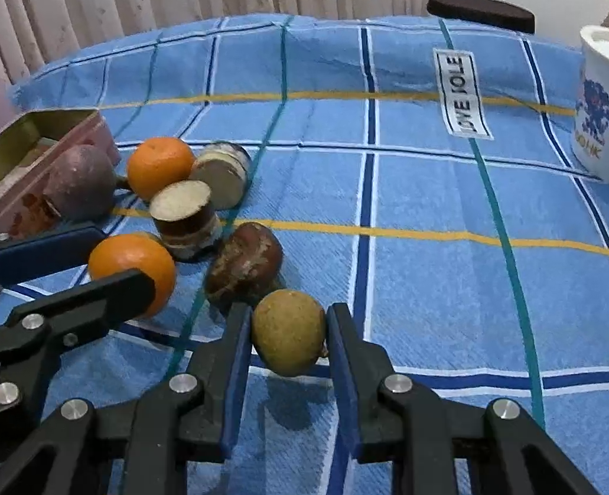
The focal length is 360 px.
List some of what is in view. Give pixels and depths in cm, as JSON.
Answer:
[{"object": "small tan round fruit", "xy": [289, 334], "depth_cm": 10.7}]

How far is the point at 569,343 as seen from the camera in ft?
0.42

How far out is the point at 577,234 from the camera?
0.17 meters

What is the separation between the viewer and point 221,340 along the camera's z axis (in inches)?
3.84

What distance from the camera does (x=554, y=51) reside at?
0.794ft

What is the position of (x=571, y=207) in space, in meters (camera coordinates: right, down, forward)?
(0.171, -0.022, 0.185)

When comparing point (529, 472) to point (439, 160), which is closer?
point (529, 472)

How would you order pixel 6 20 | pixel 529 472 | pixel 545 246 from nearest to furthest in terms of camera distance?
pixel 529 472
pixel 545 246
pixel 6 20

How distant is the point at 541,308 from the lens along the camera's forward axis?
0.466 feet

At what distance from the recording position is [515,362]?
127 mm

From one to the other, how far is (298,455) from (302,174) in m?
0.16

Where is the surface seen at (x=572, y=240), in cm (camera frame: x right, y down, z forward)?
(15.4, -0.1, 16.7)

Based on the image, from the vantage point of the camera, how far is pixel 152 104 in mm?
332

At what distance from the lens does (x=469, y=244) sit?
0.17m

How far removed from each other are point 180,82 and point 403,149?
0.24 metres

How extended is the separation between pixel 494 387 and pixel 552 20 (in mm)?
2445

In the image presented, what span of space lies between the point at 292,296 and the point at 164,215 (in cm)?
9.2

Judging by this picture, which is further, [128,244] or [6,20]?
[6,20]
